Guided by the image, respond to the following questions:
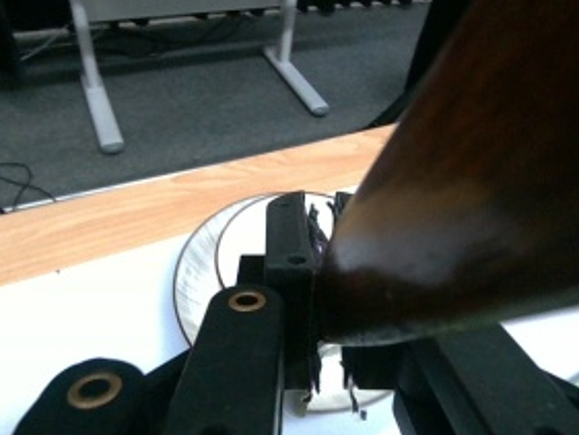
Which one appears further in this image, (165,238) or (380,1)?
(380,1)

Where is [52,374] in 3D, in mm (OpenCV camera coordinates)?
(-150, 99, 278)

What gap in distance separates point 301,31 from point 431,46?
2.861 feet

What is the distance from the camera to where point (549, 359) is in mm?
330

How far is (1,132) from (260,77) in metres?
0.953

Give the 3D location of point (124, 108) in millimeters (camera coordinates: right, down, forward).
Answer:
(-582, -386, 1560)

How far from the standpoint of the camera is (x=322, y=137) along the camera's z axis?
1572 millimetres

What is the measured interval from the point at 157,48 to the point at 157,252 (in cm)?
175.9

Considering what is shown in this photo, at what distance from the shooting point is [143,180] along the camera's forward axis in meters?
1.325

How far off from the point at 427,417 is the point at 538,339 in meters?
0.323

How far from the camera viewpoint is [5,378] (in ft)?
0.894

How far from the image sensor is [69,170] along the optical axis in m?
1.320

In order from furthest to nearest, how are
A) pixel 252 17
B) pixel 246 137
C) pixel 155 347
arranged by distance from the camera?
pixel 252 17 > pixel 246 137 > pixel 155 347

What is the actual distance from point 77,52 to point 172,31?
0.431m

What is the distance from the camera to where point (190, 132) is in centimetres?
150.4

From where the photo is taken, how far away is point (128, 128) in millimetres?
1484

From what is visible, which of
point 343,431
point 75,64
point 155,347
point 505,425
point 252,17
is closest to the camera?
point 505,425

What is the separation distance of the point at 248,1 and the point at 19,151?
993 mm

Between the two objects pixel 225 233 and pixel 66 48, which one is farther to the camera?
pixel 66 48

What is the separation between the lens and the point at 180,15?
162.6cm

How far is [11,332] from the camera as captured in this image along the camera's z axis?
293mm

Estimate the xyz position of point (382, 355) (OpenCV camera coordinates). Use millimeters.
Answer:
(17, 26, 83)
